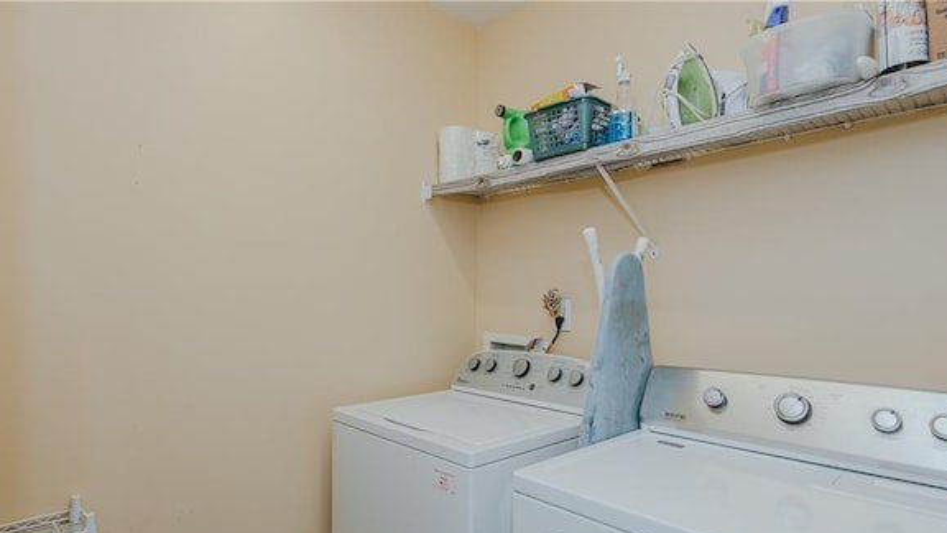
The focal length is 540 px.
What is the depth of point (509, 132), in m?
1.91
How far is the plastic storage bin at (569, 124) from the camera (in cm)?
165.3
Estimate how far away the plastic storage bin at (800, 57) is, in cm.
112.9
